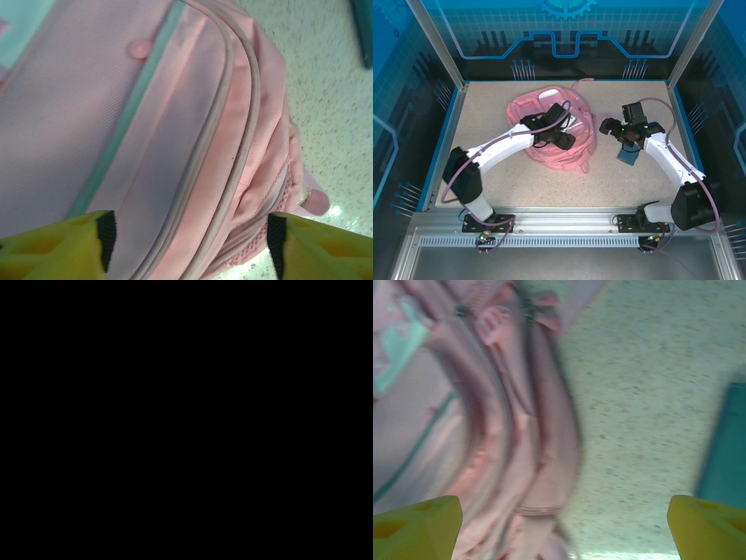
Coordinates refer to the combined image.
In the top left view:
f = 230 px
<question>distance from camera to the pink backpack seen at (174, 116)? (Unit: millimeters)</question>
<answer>151 millimeters.</answer>
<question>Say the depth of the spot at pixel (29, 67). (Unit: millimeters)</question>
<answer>168 millimeters.</answer>
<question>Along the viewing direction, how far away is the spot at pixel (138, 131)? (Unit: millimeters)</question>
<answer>151 millimeters.</answer>
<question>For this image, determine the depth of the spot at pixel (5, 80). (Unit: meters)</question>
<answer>0.167 meters.</answer>
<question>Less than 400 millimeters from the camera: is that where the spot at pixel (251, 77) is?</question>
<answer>Yes.</answer>
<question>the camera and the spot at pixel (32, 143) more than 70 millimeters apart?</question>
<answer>Yes.</answer>
